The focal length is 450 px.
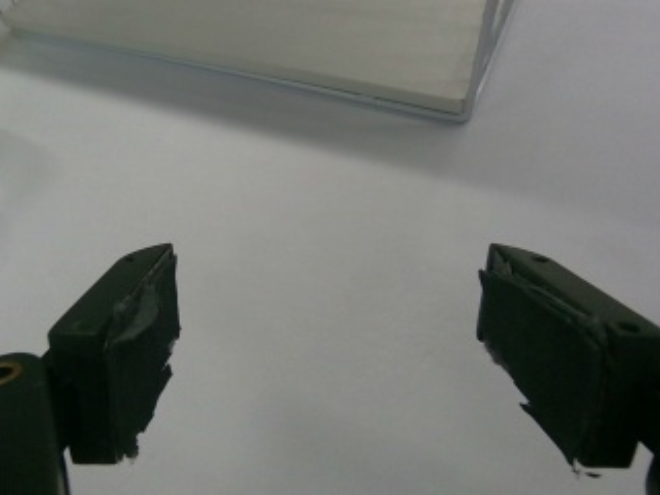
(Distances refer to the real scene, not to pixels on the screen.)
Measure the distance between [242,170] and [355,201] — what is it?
0.229 feet

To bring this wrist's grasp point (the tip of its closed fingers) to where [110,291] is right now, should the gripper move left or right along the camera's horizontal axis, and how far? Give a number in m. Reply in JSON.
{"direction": "left", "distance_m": 0.037}

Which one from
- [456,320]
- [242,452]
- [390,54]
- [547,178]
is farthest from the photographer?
[390,54]

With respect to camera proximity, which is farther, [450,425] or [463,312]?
[463,312]

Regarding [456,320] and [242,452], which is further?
[456,320]

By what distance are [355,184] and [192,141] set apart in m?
0.108

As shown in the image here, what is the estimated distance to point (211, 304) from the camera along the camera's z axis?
0.214 m

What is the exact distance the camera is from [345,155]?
10.09 inches

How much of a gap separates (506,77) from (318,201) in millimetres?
139

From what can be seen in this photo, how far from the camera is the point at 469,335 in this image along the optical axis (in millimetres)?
197

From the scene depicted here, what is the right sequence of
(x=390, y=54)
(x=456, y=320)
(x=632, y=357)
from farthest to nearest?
(x=390, y=54)
(x=456, y=320)
(x=632, y=357)

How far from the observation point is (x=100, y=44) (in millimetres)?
333

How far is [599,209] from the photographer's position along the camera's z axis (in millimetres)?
225

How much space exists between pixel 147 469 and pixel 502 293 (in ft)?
0.526

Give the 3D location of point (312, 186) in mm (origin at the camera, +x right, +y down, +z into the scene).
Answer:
(-10, -33, 247)

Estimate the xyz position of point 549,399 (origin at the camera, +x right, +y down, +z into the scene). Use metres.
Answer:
(0.038, 0.026, 0.081)

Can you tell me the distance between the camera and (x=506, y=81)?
0.275 m

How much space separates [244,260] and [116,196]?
0.095 meters

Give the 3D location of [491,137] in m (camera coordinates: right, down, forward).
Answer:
(0.088, -0.060, 0.254)

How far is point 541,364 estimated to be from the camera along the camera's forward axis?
0.271ft

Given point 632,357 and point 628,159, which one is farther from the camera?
point 628,159

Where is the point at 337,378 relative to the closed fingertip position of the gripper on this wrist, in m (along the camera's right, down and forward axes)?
(0.004, 0.049, 0.079)

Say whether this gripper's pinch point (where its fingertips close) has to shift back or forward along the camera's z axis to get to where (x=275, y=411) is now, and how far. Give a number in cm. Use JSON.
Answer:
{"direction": "forward", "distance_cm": 7.3}

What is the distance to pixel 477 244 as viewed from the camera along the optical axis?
8.66 inches

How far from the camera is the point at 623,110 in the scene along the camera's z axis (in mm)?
255

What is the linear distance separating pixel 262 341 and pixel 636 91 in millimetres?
243

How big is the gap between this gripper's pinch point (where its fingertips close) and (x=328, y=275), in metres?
0.105
